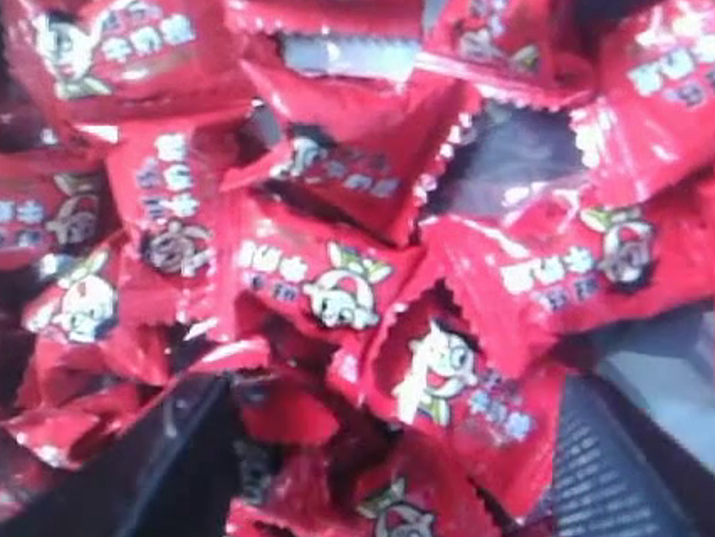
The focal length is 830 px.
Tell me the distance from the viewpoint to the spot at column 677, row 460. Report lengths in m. 0.092 meters.
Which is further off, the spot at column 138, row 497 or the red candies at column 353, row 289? My answer is the red candies at column 353, row 289.
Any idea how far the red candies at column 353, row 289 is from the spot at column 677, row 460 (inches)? Best guess: 2.2 inches.
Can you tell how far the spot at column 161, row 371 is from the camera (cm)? 14.6 centimeters.
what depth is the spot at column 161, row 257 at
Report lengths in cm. Its depth is about 14.0 centimeters.
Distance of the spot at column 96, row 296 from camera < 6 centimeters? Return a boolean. False
